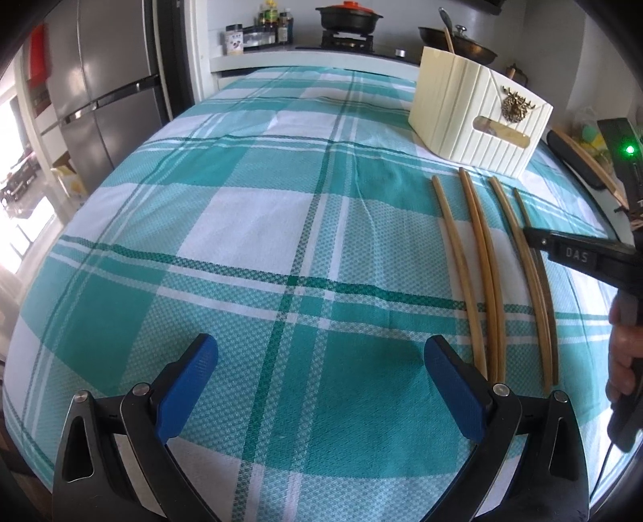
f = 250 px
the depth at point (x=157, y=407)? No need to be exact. approximately 6 centimeters
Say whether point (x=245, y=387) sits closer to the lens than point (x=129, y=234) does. yep
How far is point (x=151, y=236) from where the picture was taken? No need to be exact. approximately 15 centimeters
